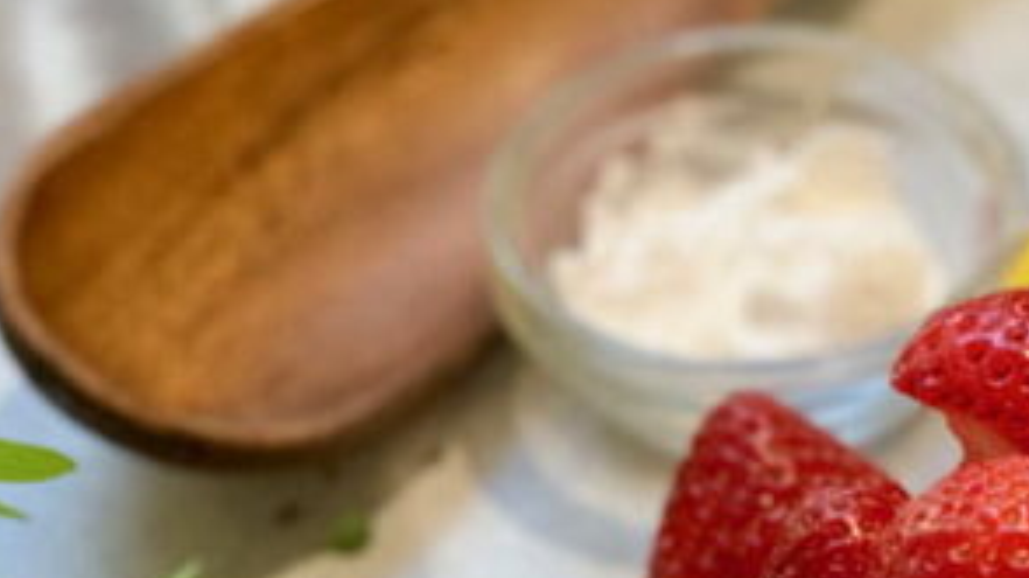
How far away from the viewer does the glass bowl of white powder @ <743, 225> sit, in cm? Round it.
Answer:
65
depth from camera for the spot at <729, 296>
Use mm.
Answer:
646
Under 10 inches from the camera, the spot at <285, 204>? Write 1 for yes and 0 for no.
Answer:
0
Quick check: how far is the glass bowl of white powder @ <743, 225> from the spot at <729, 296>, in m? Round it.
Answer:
0.01
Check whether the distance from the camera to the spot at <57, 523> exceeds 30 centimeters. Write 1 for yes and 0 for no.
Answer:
1
